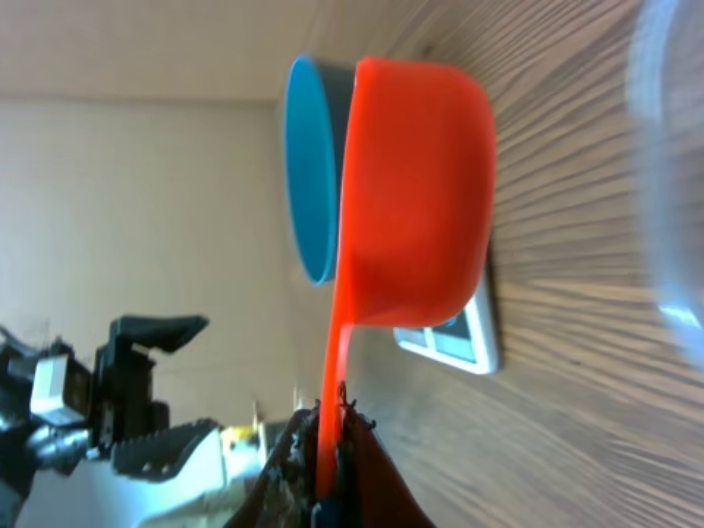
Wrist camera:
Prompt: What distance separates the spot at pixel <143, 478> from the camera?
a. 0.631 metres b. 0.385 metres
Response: b

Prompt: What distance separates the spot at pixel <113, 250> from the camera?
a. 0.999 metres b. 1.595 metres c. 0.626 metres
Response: a

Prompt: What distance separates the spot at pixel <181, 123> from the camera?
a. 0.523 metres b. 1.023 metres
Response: b

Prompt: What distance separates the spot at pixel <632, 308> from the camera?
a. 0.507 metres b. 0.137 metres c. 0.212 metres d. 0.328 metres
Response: c

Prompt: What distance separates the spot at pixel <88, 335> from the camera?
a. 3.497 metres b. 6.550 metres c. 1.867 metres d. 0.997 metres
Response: d

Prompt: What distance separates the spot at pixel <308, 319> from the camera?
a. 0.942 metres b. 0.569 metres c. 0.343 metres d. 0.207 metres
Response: a

